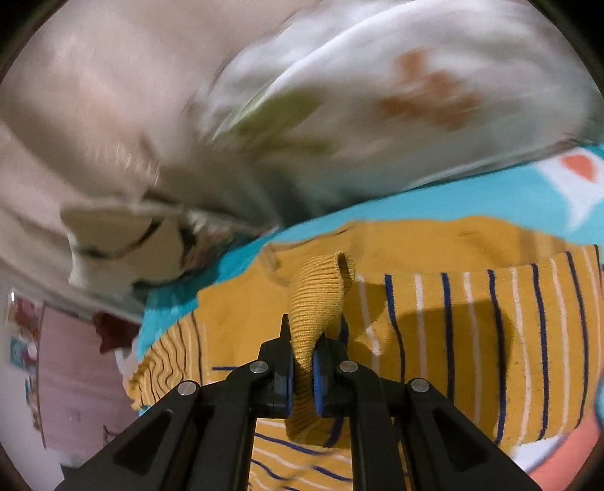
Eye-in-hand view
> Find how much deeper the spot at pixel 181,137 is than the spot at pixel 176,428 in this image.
17.8 centimeters
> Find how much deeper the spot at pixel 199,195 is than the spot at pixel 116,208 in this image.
11.1 centimeters
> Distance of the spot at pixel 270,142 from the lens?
19.4 centimeters
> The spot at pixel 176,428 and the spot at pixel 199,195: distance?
34.4 centimeters
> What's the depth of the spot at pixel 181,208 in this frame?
32.7 centimeters
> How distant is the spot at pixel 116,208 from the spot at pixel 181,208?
11.7 centimeters
